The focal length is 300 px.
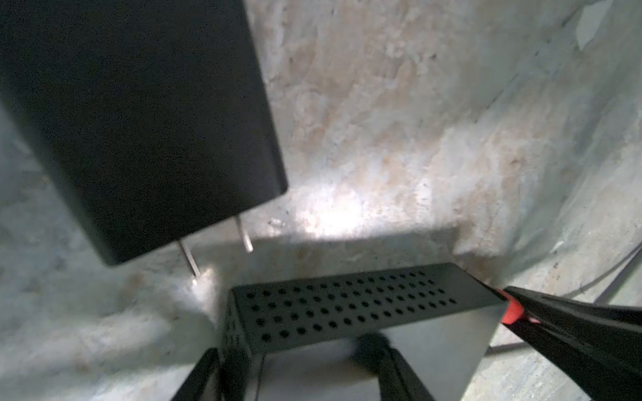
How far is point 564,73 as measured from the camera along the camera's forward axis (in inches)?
4.91

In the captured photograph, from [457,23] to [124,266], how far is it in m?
0.112

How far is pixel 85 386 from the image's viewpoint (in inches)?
3.20

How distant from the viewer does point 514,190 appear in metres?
0.141

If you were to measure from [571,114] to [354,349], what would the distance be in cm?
13.3

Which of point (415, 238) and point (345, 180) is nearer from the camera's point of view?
point (345, 180)

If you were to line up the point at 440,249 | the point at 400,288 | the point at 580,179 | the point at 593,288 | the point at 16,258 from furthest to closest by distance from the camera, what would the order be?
the point at 593,288 → the point at 580,179 → the point at 440,249 → the point at 400,288 → the point at 16,258

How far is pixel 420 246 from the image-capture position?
0.126 meters

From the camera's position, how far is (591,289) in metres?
0.239

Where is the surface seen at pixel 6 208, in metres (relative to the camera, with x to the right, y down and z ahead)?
(-0.064, 0.001, 0.057)

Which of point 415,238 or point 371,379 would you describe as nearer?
point 371,379

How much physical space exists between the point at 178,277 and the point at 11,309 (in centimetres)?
3.6

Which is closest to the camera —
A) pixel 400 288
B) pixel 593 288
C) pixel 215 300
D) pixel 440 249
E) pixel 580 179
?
pixel 215 300

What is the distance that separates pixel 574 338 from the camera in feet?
0.442

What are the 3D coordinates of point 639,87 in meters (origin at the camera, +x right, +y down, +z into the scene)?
(0.151, -0.051, 0.155)

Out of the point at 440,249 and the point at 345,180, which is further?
the point at 440,249

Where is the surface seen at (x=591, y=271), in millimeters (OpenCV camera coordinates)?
(184, 44, 225)

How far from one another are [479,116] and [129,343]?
13.1 centimetres

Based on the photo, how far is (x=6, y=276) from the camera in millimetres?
62

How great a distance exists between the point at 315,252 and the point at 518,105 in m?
0.093

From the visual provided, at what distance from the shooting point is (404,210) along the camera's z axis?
113mm

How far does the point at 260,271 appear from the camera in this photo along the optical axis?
0.094 meters

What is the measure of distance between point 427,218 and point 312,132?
0.062m
